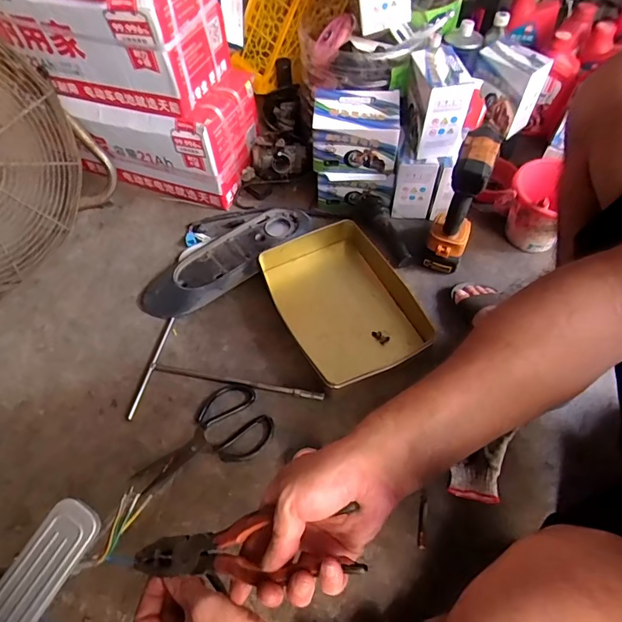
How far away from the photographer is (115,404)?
2.371ft

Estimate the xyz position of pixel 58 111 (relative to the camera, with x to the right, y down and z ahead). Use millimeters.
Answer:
(-459, -363, 793)

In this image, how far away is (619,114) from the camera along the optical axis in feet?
1.348

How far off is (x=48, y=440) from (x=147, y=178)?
597 mm

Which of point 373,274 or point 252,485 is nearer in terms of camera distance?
point 252,485

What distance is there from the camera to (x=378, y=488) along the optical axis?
311mm

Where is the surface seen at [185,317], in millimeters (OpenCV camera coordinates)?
(-234, 12, 813)

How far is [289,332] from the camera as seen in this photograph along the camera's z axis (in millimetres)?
780

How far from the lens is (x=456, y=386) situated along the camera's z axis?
0.325m

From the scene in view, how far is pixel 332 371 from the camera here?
74.4 centimetres

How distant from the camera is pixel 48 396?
0.738 meters

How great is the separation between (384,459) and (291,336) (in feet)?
1.560

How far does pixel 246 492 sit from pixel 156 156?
0.690 meters

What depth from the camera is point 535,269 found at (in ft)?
2.962

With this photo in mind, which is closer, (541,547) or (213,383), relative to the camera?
(541,547)

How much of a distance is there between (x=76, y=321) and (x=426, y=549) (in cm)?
71.1

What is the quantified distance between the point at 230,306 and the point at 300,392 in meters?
0.221

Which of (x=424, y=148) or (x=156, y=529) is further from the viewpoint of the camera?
(x=424, y=148)

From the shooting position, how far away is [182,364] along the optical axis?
766 millimetres

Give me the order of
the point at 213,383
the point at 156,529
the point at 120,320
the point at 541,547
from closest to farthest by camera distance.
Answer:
the point at 541,547, the point at 156,529, the point at 213,383, the point at 120,320

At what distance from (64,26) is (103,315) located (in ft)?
1.666

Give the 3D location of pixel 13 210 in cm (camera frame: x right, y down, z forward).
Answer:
(-50.7, -17.2, 74.3)

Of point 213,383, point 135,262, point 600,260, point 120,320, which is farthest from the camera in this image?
point 135,262
